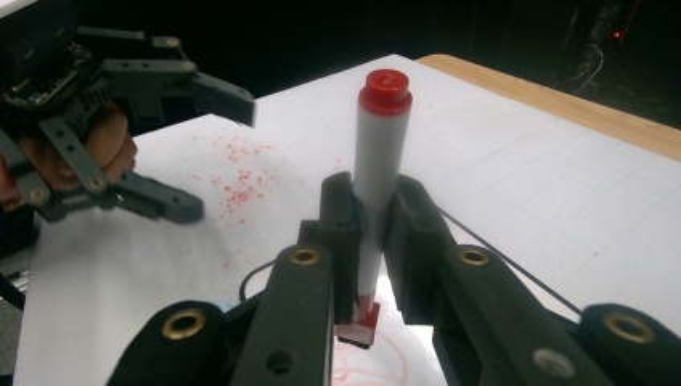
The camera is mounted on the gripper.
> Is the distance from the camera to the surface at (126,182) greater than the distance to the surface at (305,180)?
no
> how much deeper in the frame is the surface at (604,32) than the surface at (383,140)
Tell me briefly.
Roughly 1.453 m farther from the camera.
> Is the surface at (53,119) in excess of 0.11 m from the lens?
yes
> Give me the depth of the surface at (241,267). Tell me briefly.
Roughly 0.248 m from the viewpoint.
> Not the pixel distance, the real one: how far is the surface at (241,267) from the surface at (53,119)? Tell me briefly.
About 0.138 m.
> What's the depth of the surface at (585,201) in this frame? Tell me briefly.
About 0.272 m.
